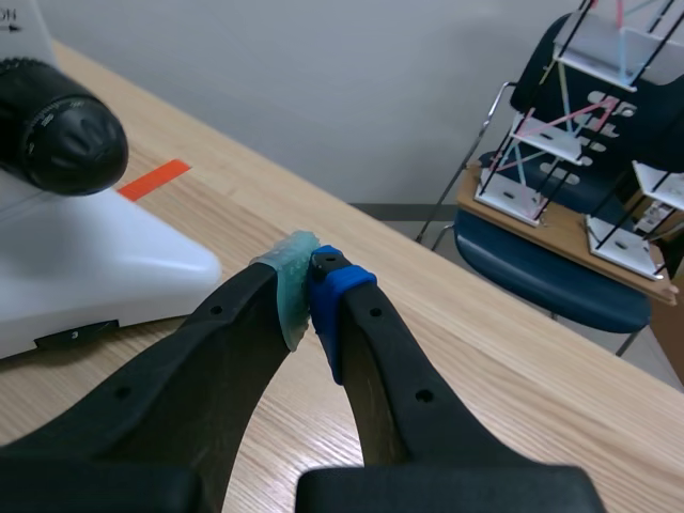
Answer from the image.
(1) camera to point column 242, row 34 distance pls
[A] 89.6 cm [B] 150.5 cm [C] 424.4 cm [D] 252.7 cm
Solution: A
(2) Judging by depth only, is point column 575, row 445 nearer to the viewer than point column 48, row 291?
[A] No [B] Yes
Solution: A
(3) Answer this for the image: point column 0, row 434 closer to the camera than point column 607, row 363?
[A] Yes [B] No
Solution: A
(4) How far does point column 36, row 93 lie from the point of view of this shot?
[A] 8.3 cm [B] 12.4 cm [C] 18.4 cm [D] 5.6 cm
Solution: C
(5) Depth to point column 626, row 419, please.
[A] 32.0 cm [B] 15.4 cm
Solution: A
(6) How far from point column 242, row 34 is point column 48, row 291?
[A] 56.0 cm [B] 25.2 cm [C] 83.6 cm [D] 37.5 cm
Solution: C
